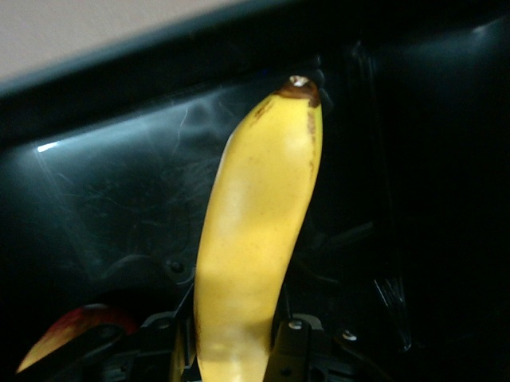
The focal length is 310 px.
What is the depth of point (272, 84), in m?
0.175
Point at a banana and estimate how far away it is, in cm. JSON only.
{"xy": [255, 230], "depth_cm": 11.0}
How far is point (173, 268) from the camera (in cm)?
21.9
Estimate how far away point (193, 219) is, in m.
0.205
